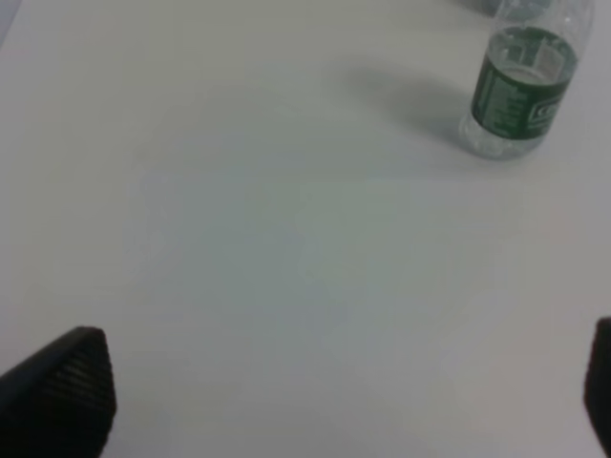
| bottle (x, y) | 520,95 |
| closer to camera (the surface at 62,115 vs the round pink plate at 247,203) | not in this picture |
